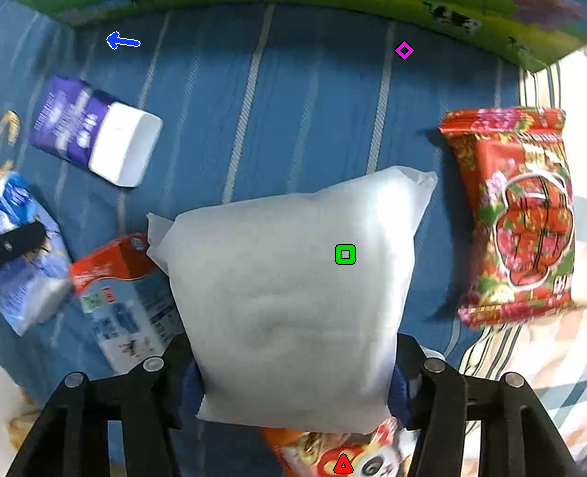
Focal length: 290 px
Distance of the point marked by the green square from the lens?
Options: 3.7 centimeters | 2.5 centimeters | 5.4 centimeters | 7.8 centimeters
7.8 centimeters

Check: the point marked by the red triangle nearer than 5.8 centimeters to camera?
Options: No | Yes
No

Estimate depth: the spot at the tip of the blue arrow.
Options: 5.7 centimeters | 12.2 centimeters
12.2 centimeters

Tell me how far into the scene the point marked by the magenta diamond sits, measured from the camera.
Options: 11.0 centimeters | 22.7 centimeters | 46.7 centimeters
11.0 centimeters

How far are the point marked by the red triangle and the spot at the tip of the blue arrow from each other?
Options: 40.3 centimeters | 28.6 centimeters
28.6 centimeters

